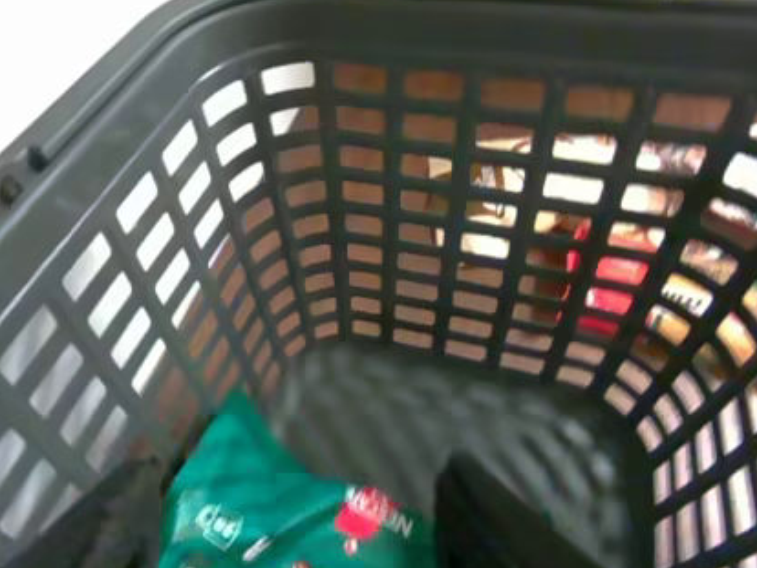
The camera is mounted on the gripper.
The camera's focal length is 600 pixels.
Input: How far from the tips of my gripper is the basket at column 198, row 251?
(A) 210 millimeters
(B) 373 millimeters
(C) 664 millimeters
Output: A
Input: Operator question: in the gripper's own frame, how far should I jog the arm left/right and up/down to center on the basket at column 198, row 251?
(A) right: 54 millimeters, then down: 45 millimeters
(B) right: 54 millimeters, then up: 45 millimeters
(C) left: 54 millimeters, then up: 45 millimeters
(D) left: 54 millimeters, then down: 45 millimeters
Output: D
